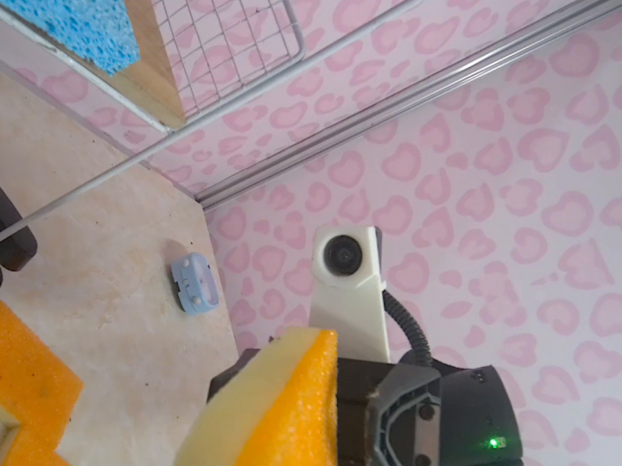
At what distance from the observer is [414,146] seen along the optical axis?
89.2 centimetres

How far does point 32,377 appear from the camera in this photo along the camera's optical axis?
0.334 m

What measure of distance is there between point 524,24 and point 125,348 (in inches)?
32.39

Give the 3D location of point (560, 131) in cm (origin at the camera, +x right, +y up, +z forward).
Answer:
(41.6, 15.4, 83.9)

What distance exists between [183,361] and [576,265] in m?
0.658

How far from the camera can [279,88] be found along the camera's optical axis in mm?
755

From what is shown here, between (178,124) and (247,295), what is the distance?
2.328ft

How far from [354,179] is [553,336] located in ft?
1.409

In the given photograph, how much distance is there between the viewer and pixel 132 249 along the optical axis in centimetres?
59.2

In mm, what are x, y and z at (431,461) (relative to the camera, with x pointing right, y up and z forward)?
(53, -99, 199)

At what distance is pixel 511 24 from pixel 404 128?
220mm

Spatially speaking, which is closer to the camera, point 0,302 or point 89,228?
point 0,302

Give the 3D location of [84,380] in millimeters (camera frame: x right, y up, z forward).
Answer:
(-239, -145, 412)

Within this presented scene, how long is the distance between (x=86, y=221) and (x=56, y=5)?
0.443 meters

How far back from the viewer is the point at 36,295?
395mm

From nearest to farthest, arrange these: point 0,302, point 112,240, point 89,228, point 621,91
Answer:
1. point 0,302
2. point 89,228
3. point 112,240
4. point 621,91

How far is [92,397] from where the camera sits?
0.413 m

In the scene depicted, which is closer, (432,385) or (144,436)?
(432,385)

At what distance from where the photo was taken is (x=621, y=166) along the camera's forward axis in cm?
80.7

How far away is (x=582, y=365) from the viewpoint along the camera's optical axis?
75.3 centimetres

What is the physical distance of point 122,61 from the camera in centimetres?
15.8

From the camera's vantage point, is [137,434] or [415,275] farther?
[415,275]

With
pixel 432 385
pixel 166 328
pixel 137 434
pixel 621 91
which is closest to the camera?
pixel 432 385
